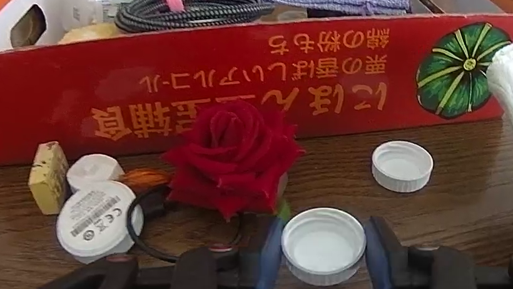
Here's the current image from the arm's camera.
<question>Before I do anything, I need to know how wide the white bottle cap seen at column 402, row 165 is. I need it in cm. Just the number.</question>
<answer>3.0</answer>
